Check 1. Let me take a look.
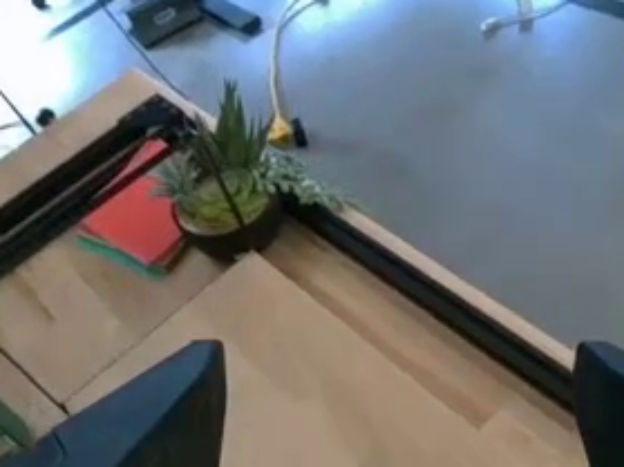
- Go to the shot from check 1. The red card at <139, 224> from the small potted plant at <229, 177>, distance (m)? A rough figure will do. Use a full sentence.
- distance from the red card at <139, 224> to the small potted plant at <229, 177> is roughly 0.14 meters
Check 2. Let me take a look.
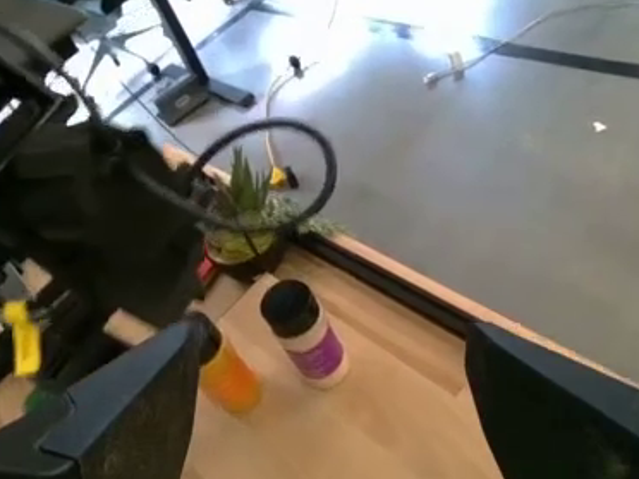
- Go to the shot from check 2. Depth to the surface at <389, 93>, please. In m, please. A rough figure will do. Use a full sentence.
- The scene depth at the surface at <389, 93> is 2.23 meters.
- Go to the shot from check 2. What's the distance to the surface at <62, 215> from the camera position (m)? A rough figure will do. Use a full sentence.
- In camera coordinates, the surface at <62, 215> has a depth of 0.28 meters.
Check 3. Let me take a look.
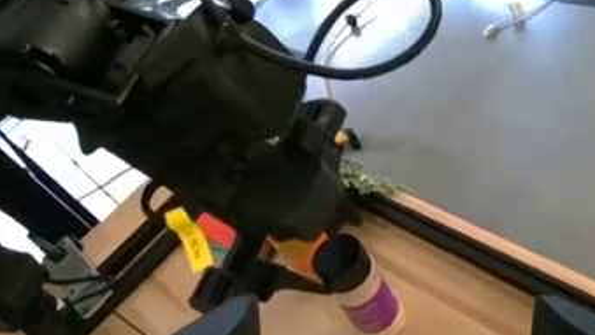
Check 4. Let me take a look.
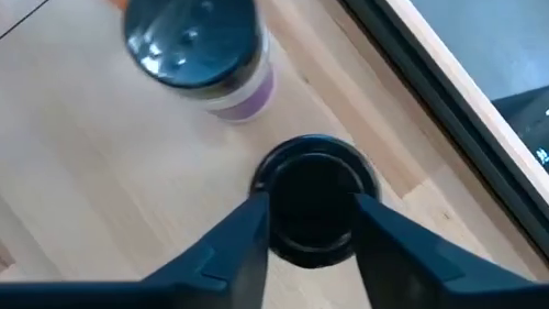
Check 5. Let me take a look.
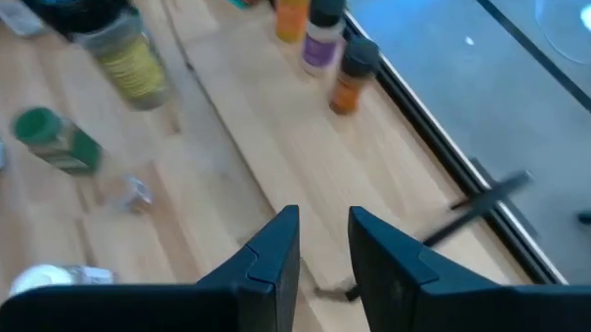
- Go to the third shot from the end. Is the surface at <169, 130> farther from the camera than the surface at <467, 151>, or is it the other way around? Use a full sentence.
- Comparing the surface at <467, 151> and the surface at <169, 130>, the more distant object is the surface at <467, 151>.
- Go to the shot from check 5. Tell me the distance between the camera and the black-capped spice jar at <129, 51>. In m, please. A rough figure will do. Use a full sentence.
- The black-capped spice jar at <129, 51> has a depth from the camera of 0.24 meters.
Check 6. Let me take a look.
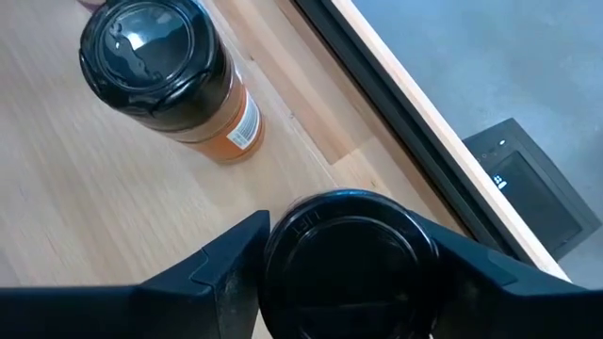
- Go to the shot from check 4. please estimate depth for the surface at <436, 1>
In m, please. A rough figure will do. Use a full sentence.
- Measured from the camera, the surface at <436, 1> is 1.03 meters away.
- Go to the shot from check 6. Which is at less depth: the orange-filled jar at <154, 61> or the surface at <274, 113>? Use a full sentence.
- Out of the orange-filled jar at <154, 61> and the surface at <274, 113>, closest to the camera is the orange-filled jar at <154, 61>.
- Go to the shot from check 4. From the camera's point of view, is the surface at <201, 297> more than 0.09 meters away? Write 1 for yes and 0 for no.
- 0
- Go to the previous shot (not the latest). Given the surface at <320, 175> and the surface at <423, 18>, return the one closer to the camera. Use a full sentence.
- Checking the surface at <320, 175> against the surface at <423, 18>, the one with less depth is the surface at <320, 175>.
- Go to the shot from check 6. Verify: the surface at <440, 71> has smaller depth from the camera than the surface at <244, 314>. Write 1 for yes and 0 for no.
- 0
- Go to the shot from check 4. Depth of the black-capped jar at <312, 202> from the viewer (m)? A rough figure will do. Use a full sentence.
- Relative to the camera, the black-capped jar at <312, 202> sits at a depth of 0.12 meters.
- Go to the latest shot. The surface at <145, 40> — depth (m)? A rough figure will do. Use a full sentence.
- Seen from the camera, the surface at <145, 40> lies at a depth of 0.10 meters.
